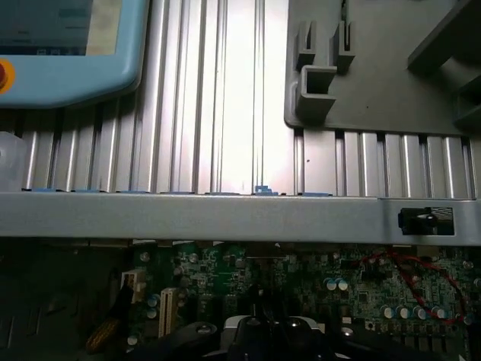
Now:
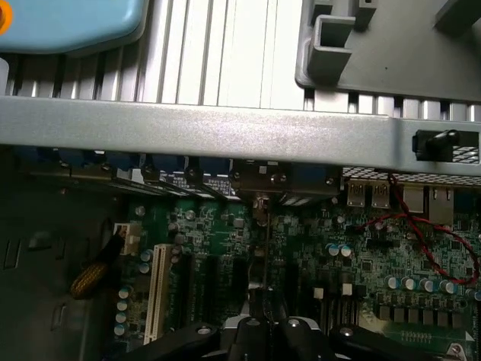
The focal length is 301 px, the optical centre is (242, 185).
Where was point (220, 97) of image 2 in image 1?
[215, 140]
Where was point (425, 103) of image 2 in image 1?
[405, 137]
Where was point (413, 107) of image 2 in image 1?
[394, 141]
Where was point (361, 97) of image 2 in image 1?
[346, 134]
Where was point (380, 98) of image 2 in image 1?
[364, 135]
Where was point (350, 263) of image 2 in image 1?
[347, 296]
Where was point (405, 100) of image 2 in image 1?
[386, 136]
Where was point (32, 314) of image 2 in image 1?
out of view
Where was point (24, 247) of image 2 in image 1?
[43, 313]
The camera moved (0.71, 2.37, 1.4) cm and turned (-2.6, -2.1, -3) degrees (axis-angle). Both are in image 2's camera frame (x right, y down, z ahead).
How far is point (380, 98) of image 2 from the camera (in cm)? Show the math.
Match in image 1: (364, 135)
Lens distortion: small
Corrected for the turn = (364, 135) rotated by (2.6, 2.1, 3) degrees = (381, 127)
Shift in y = 127 − 98 = 29 px
Pixels from centre = 127 − 185 = -58 px
Depth = (focal length × move down − pixels from centre × move ahead) / shift = (301 × 2.37 − (-58) × 1.4) / 29 = (713.37 − (-81.2)) / 29 = 794.57 / 29 = 27.4 cm
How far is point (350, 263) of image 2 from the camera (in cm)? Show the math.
Match in image 1: (347, 296)
Lens distortion: small
Corrected for the turn = (347, 296) rotated by (2.6, 2.1, 3) degrees = (352, 288)
Shift in y = 288 − 263 = 25 px
Pixels from centre = 288 − 185 = 103 px
Depth = (focal length × move down − pixels from centre × move ahead) / shift = (301 × 2.37 − 103 × 1.4) / 25 = (713.37 − 144.2) / 25 = 569.17 / 25 = 22.8 cm
